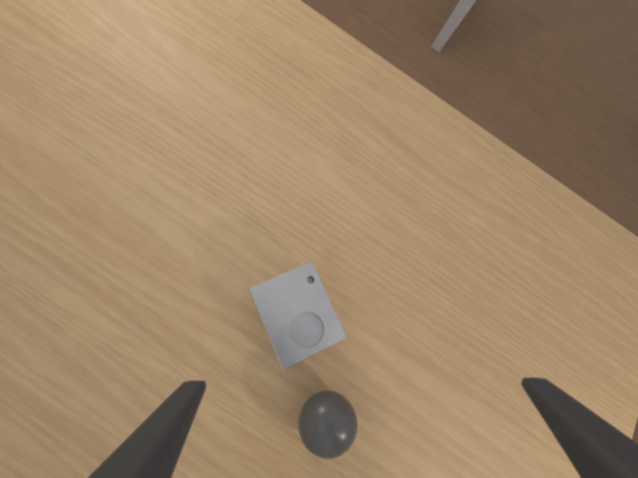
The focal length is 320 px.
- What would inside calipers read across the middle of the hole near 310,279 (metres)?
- 0.008 m
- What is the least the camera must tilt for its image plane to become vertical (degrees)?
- 72 degrees
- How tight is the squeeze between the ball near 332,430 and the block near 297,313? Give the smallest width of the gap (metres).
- 0.039 m
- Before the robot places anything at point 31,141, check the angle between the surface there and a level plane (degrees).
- 0 degrees
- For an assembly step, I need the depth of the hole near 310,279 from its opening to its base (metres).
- 0.012 m
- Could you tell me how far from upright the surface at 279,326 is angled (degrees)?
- 90 degrees
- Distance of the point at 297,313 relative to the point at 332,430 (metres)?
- 0.112 m
